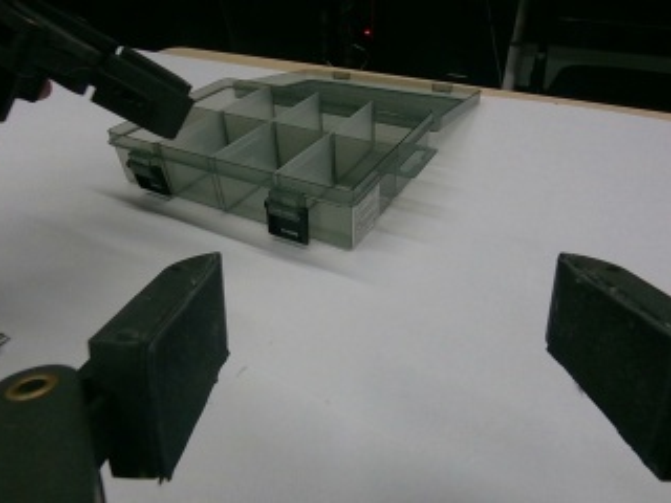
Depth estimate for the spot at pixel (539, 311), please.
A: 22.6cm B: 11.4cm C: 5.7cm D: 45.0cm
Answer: A
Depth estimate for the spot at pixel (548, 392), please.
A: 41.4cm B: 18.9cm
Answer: B
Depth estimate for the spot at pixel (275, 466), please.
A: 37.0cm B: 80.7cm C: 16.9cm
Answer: C
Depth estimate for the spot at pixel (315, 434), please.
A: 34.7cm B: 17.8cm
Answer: B
